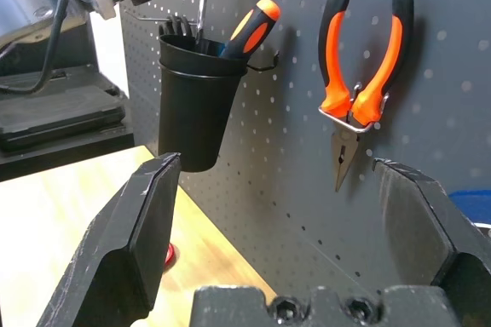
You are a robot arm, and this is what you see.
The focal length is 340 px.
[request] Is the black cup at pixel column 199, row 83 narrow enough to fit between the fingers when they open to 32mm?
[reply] No
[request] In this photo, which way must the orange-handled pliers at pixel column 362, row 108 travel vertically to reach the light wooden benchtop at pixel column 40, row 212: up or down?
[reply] Down
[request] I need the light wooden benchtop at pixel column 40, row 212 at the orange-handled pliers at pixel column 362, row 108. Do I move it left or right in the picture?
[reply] Right
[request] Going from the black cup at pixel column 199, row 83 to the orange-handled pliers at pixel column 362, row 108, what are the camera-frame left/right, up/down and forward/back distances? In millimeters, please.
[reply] 123mm right, then 28mm down, then 50mm back
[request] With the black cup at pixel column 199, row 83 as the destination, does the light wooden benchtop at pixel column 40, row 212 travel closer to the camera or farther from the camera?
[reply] Closer
